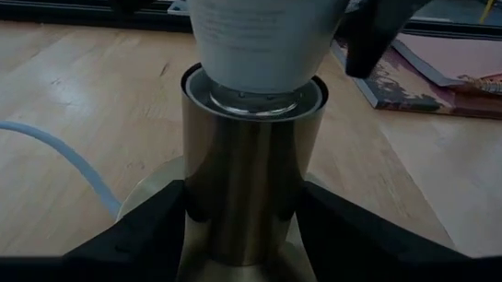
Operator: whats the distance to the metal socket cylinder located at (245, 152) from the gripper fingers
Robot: around 3.5 cm
